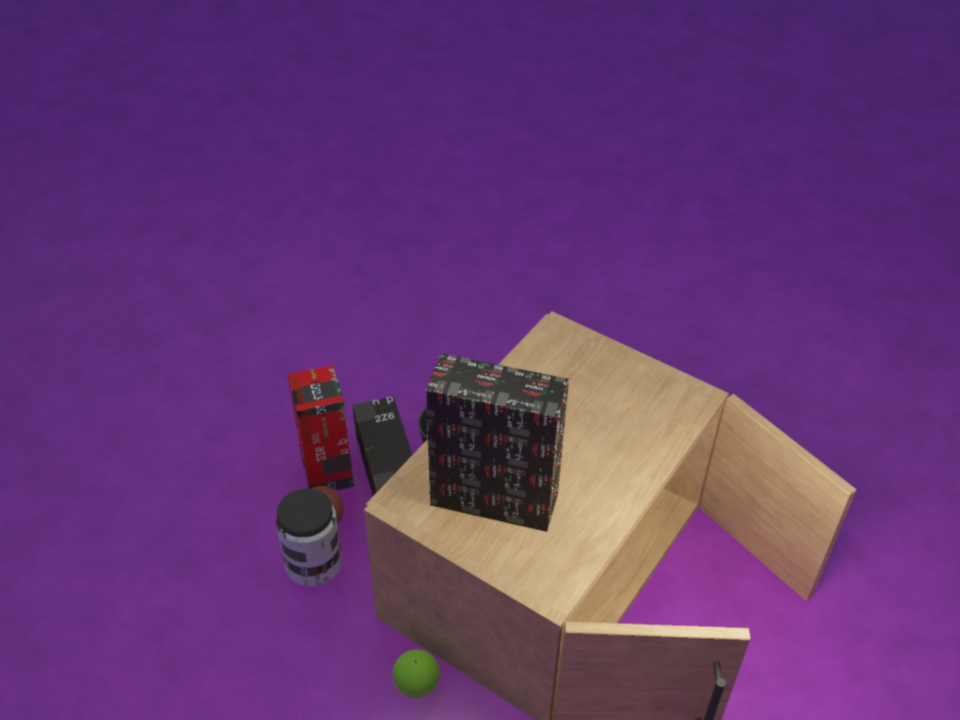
* **deeper object, point (716, 434) vs the box at (495, 440):** Point (716, 434)
* **the jar at (309, 537) depth estimate:** 1.49 m
* **distance between point (686, 382) and the jar at (309, 537):** 0.56 m
* **direct distance the box at (495, 440)–point (716, 434):** 0.44 m
* **range point (421, 356) to point (699, 368):** 0.48 m
* **point (686, 382) camera depth:** 1.52 m
* **depth reading for point (655, 510):** 1.65 m
* **dist point (318, 511) to point (314, 476):** 0.16 m
